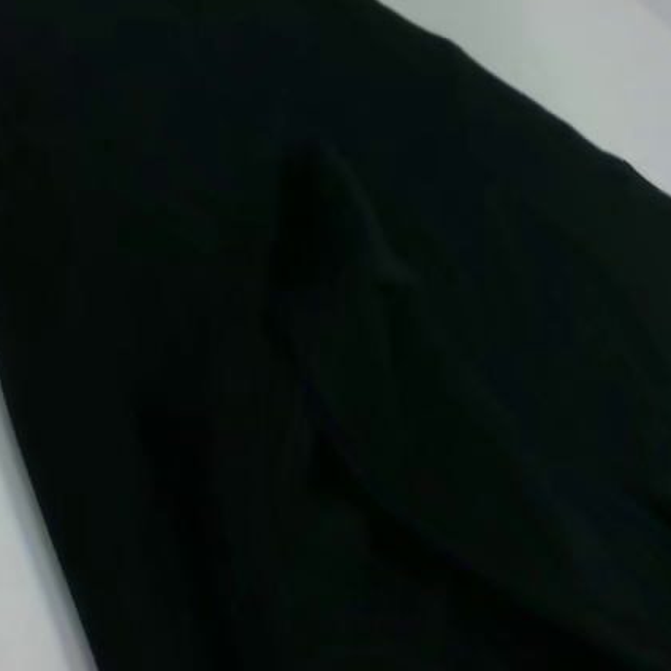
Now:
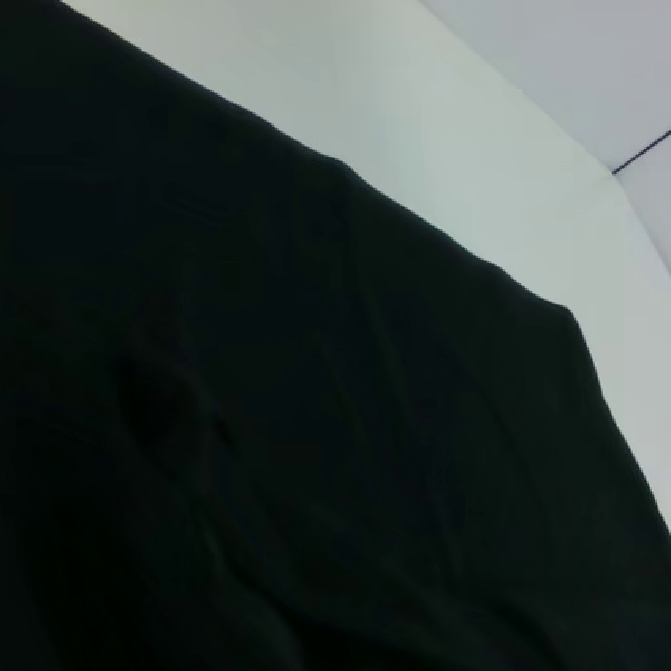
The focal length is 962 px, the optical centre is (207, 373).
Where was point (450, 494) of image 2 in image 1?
[582, 382]
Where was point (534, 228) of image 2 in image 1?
[660, 127]
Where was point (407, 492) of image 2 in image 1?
[535, 376]
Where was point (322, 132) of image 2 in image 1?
[428, 11]
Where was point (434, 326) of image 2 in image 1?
[558, 213]
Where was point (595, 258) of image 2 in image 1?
out of view
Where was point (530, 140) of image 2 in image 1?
[651, 41]
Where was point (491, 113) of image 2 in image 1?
[608, 11]
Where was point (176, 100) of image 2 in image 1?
out of view
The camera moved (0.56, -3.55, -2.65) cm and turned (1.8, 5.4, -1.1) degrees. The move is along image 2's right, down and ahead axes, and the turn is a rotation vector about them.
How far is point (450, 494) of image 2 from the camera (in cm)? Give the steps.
Same point in image 1: (582, 382)
Lens distortion: small
Corrected for the turn = (582, 382) rotated by (-1.8, -5.4, 1.1) degrees = (481, 418)
Shift in y = 418 - 494 = -76 px
Pixels from centre = 418 - 373 = 45 px
Depth = (focal length * move down - pixels from centre * move ahead) / shift = (962 * (-3.55) - 45 * (-2.65)) / (-76) = (-3415.1 - (-119.25)) / (-76) = -3295.85 / (-76) = 43.4 cm
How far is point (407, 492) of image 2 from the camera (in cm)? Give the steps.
Same point in image 1: (535, 376)
Lens distortion: small
Corrected for the turn = (535, 376) rotated by (-1.8, -5.4, 1.1) degrees = (436, 411)
Shift in y = 411 - 492 = -81 px
Pixels from centre = 411 - 373 = 38 px
Depth = (focal length * move down - pixels from centre * move ahead) / shift = (962 * (-3.55) - 38 * (-2.65)) / (-81) = (-3415.1 - (-100.7)) / (-81) = -3314.4 / (-81) = 40.9 cm
